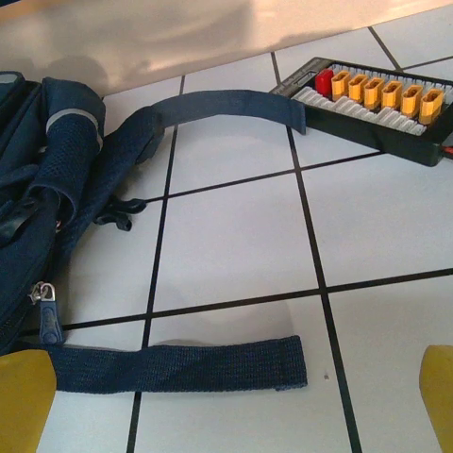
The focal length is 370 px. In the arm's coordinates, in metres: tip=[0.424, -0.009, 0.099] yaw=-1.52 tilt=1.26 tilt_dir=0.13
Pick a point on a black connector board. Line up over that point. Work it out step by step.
Black connector board: at (387, 104)
Spot straight below the gripper: below the picture
Offset right in the picture ≈ 0.098 m
Offset up in the picture ≈ 0.202 m
Picture right, in the arm's axes = (cos(yaw), sin(yaw)) = (cos(-1.52), sin(-1.52)) = (0.051, -0.999)
Picture up, in the arm's axes = (-sin(yaw), cos(yaw)) = (0.999, 0.051)
Move = offset right * picture right + offset up * picture up = 0.098 * (0.051, -0.999) + 0.202 * (0.999, 0.051) = (0.207, -0.088) m
Target = tip + move = (0.424, -0.009) + (0.207, -0.088) = (0.631, -0.097) m
Distance to move = sqrt(0.207^2 + (-0.088)^2) = 0.225 m
Already lined up (within 0.02 m)? 0.225 >= 0.02, so no
